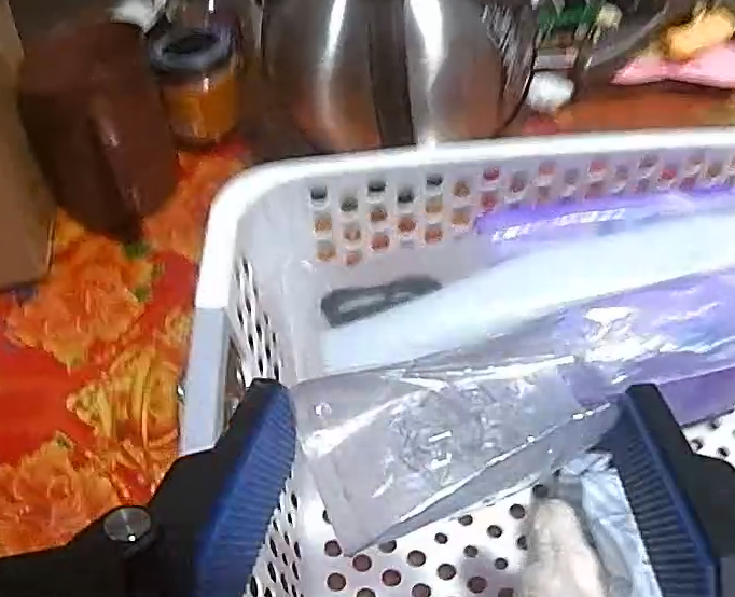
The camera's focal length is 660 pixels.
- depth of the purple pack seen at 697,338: 209 millimeters.
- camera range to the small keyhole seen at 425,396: Not visible.
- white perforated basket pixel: 296,209
